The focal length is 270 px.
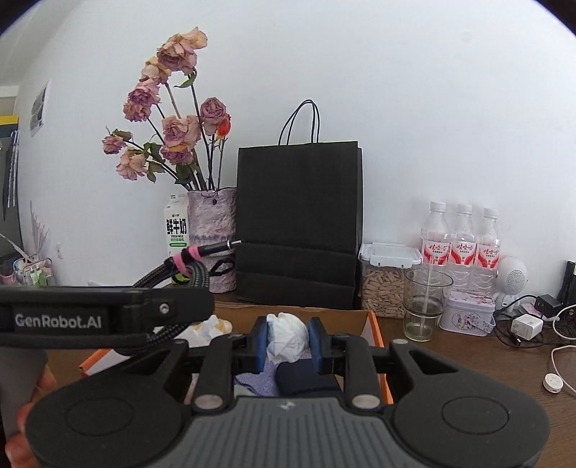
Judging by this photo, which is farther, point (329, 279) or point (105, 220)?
point (105, 220)

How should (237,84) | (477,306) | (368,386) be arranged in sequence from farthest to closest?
(237,84), (477,306), (368,386)

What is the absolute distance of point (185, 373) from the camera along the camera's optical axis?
80 mm

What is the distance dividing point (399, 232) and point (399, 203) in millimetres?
61

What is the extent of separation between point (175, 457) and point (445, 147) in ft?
2.021

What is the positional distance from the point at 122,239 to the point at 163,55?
30.31 inches

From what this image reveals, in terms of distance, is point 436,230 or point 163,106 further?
point 163,106

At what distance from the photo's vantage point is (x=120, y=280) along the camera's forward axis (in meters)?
0.949

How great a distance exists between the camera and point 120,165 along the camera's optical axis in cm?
47.6

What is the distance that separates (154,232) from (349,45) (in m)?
0.788

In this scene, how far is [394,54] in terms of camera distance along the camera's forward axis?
1.426 ft

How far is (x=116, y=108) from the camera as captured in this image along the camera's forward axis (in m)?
0.748

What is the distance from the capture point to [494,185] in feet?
1.438

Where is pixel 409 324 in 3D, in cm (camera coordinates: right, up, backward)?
(21.1, -11.3, -42.5)

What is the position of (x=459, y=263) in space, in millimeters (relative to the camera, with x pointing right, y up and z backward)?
(344, -7, -463)

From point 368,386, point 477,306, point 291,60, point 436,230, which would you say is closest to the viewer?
point 368,386

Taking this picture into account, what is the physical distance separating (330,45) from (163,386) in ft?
2.270

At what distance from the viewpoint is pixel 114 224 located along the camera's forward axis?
881 millimetres

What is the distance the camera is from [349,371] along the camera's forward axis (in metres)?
0.071

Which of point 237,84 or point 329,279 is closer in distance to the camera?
point 329,279

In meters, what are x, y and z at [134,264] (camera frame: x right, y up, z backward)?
(-0.579, -0.016, -0.886)

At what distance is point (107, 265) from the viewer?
3.173 feet

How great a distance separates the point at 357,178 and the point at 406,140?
0.182 m
